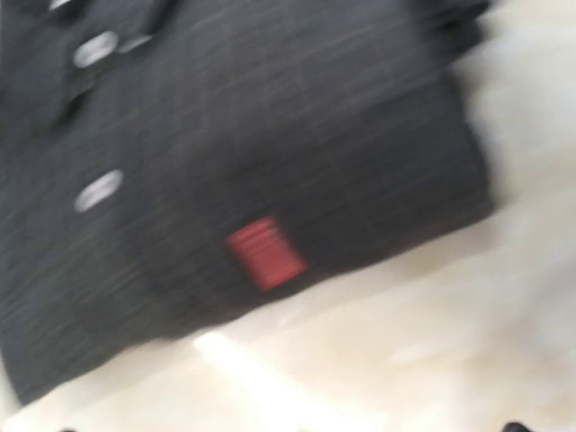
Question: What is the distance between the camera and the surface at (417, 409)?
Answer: Close to 17.9 centimeters.

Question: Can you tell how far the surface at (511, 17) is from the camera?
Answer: Depth: 17.8 centimeters.

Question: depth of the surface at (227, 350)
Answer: The surface at (227, 350) sits about 21.3 centimeters away.

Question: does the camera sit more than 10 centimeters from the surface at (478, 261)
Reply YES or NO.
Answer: YES

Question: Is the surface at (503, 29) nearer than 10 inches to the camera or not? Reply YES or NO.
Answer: YES

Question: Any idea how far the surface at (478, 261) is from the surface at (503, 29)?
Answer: Around 10.0 centimeters.

